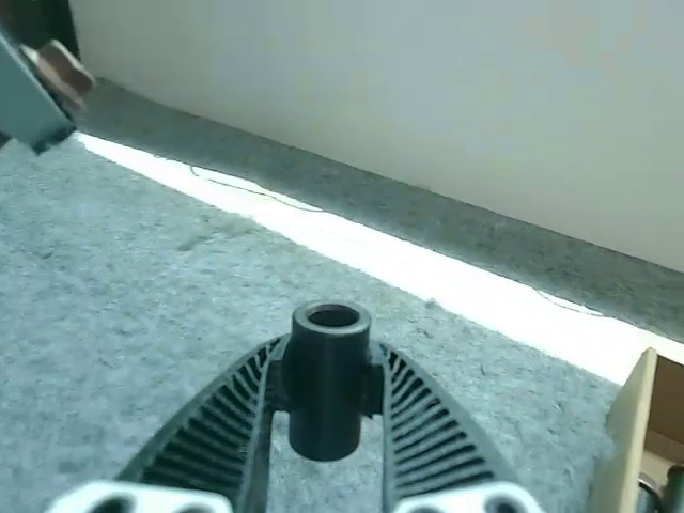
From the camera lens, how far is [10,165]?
1.522 ft

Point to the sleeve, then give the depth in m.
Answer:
[329, 386], 0.111 m

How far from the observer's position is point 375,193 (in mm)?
489

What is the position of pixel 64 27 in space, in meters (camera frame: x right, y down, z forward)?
(-0.398, -0.316, 0.660)

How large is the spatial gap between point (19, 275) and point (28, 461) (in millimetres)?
157

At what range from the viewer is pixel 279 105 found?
558mm

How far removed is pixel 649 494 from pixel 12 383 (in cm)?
32.2

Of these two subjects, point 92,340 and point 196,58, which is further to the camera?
point 196,58

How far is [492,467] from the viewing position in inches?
3.20

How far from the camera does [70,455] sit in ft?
0.742

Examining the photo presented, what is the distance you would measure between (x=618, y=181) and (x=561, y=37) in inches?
5.09

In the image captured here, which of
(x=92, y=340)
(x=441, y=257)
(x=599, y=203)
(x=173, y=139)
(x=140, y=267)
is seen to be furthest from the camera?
(x=173, y=139)

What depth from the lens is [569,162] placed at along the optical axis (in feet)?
1.413

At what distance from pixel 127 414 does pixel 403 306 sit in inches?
7.27

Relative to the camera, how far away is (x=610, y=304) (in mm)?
372

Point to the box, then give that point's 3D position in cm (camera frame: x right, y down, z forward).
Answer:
(631, 450), at (11.3, 7.9, 19.8)

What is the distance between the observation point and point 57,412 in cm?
24.5

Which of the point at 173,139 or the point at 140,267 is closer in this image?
the point at 140,267

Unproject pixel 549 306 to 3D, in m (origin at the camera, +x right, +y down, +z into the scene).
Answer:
(0.146, 0.037, 0.361)
